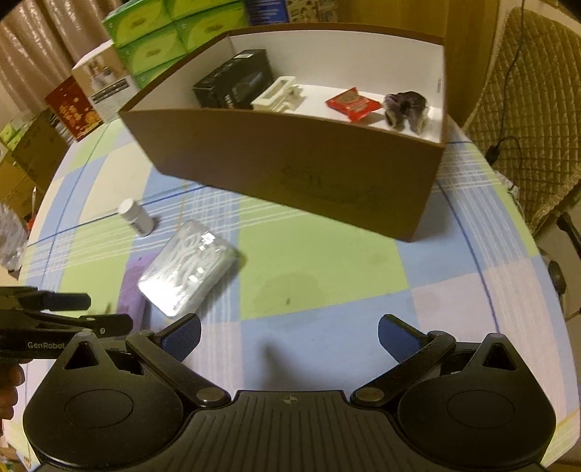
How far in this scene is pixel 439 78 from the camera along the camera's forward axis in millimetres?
265

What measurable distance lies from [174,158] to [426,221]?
285mm

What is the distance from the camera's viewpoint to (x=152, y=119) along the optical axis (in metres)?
0.229

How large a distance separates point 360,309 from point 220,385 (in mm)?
132

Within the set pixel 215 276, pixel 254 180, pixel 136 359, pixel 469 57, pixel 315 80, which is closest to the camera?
pixel 136 359

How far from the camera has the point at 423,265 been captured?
220 mm

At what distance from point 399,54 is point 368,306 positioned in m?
0.320

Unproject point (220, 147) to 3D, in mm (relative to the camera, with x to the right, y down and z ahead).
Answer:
(-64, -95, 231)

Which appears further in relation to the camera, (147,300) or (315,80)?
(315,80)

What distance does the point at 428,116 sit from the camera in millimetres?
300

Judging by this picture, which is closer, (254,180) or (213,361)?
(213,361)

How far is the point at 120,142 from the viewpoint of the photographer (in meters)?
0.429

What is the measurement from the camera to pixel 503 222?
0.221 metres

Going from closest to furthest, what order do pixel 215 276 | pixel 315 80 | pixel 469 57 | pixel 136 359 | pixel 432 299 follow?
pixel 136 359, pixel 432 299, pixel 215 276, pixel 315 80, pixel 469 57

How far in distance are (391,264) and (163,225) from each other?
0.839ft

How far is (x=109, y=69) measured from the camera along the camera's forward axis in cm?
37.5

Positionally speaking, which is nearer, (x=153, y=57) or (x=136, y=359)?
(x=136, y=359)

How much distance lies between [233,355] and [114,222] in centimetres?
26.3

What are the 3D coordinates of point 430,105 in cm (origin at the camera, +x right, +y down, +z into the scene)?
(20.1, -20.8, 31.2)

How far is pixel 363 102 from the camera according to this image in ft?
0.991

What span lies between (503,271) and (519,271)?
2.2 cm

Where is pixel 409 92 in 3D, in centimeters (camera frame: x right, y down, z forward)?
(15.4, -20.4, 28.1)

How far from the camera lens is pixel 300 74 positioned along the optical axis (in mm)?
370
